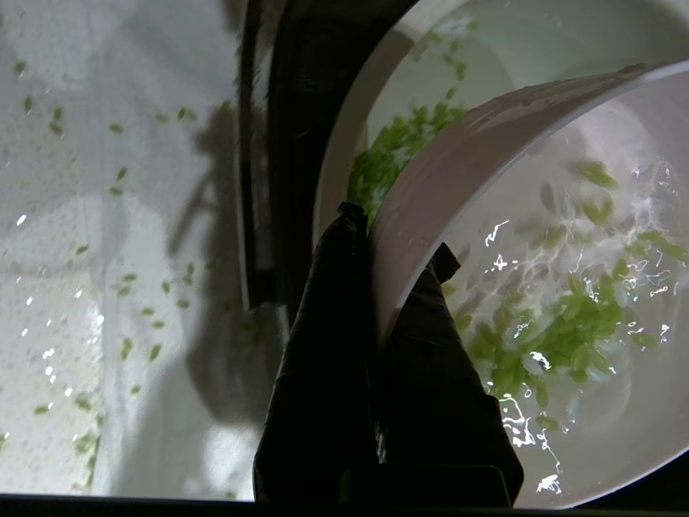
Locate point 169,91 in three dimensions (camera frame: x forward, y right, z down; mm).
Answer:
(323, -123, -118)

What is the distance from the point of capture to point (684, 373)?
0.529 ft

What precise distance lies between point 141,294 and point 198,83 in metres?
0.156

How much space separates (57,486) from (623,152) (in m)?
0.391

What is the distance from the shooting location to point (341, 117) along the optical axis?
0.191 meters

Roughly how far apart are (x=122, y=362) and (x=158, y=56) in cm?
21.8

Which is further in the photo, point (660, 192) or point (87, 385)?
point (87, 385)

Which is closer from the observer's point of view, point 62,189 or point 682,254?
point 682,254

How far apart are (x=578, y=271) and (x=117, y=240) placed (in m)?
0.289

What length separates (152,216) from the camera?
0.328 m

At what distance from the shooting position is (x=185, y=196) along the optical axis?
1.094 feet

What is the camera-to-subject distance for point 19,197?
0.986ft

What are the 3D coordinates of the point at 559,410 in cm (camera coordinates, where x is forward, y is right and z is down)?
(17.0, 7.7, 5.5)

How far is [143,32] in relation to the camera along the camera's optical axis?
31.3cm

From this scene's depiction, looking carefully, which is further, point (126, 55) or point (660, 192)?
point (126, 55)

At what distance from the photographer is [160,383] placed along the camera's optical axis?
1.111 ft

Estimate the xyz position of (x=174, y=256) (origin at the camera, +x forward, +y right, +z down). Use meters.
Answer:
(0.335, -0.124, -0.002)

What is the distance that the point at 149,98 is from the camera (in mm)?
320

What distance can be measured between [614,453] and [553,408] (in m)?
0.024

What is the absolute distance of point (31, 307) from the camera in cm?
30.7

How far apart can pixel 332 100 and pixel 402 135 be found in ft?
0.322
